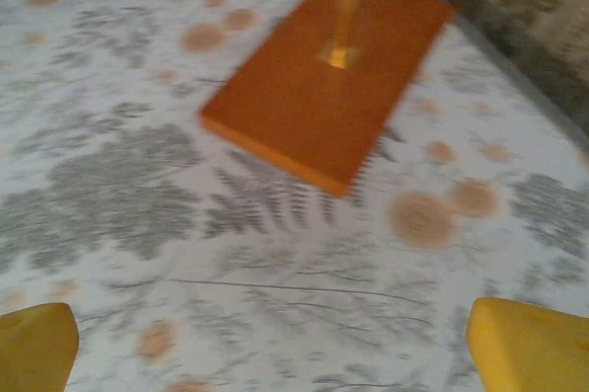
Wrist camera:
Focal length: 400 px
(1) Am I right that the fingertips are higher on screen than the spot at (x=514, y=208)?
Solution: No.
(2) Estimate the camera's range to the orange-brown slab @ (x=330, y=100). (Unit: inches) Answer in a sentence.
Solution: The distance from the camera to the orange-brown slab @ (x=330, y=100) is 11.3 inches.
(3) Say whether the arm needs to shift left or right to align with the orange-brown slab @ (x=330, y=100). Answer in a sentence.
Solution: To reach the orange-brown slab @ (x=330, y=100), the hand has to go right.
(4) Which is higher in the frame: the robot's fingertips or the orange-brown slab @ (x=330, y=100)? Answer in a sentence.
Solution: The orange-brown slab @ (x=330, y=100) is higher in the frame.
